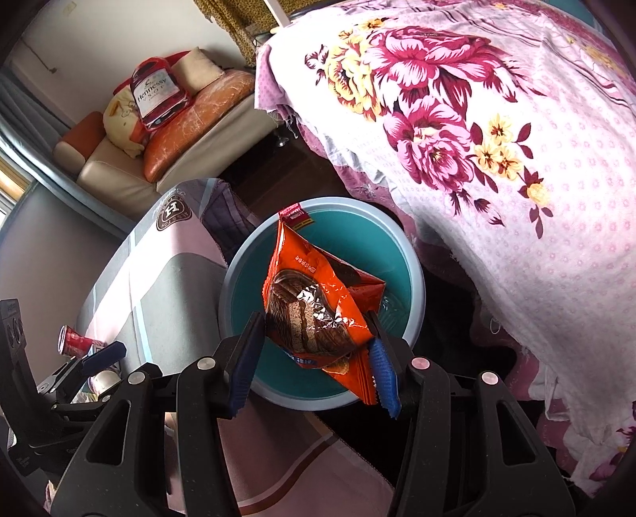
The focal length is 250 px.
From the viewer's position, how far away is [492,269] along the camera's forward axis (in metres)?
0.21

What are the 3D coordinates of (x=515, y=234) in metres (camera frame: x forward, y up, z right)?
(0.157, 0.019, 0.174)

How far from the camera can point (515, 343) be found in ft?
0.95

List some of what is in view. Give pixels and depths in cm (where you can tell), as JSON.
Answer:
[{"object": "red can", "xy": [76, 340]}, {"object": "bin", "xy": [398, 275]}, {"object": "orange snack bag", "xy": [314, 294], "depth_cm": 10.6}]

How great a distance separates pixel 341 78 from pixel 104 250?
1208 millimetres

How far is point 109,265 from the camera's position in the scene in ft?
1.33

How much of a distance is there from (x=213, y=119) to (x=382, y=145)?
834mm

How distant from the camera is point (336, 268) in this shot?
4.81 inches

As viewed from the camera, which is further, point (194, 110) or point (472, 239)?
point (194, 110)

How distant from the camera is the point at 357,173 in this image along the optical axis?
49.0cm

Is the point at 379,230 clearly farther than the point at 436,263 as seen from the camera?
No

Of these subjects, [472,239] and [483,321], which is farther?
[483,321]

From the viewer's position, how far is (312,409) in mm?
194

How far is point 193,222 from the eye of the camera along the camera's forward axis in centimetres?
35.2

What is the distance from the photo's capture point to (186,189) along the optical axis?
0.40m

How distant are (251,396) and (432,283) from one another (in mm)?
400

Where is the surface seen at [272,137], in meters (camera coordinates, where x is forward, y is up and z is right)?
(1.111, 0.599, -0.207)

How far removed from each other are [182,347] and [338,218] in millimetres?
234
